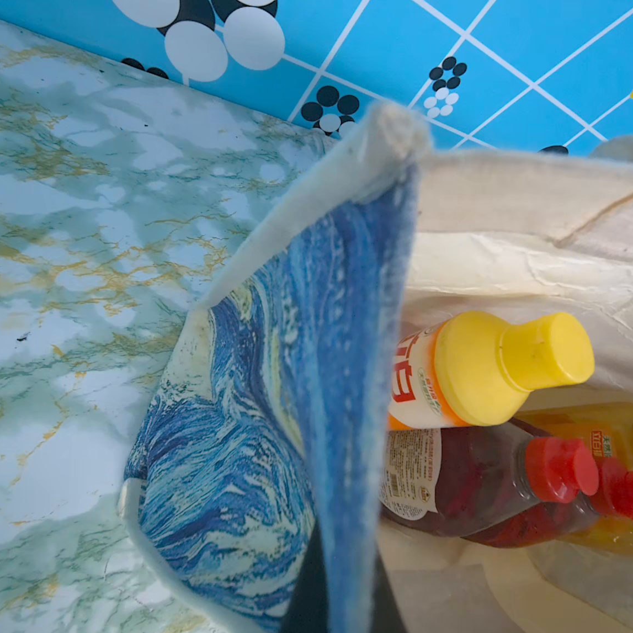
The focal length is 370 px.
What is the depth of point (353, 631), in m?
0.060
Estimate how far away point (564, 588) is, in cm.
31.2
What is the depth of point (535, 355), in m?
0.157
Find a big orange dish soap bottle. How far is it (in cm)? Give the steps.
Pixel: (472, 364)
Edge pixels: (487, 313), (493, 425)
Apparent size = sqrt((493 - 487)**2 + (425 - 313)**2) = 112 px
Real size ~ 5.2 cm
Distance from the camera = focal length * real size / apparent size = 370 * 5.2 / 112 = 17.2 cm
